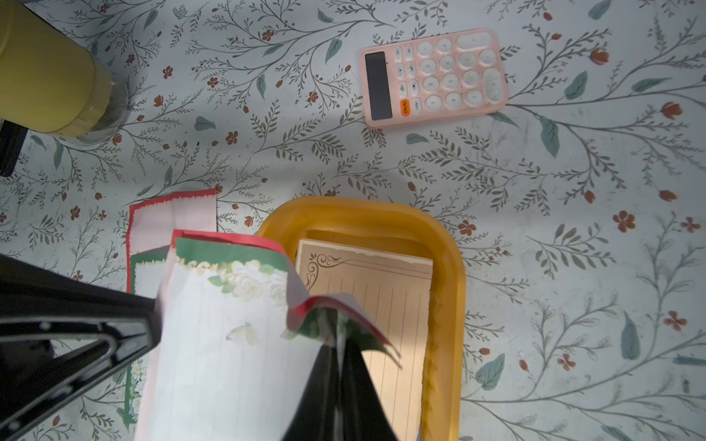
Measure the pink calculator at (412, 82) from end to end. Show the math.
Physical span ~ 14.2 cm
Endpoints: (363, 91), (502, 67)
Span in pixels = sqrt((502 - 363)**2 + (91 - 67)**2) = 141 px
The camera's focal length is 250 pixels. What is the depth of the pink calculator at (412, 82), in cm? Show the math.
Depth = focal length * physical span / span in pixels = 250 * 14.2 / 141 = 25.2 cm
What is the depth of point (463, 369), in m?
0.23
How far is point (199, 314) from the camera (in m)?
0.11
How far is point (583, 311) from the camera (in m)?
0.22
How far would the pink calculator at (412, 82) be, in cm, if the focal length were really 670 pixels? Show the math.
Depth = focal length * physical span / span in pixels = 670 * 14.2 / 141 = 67.5 cm
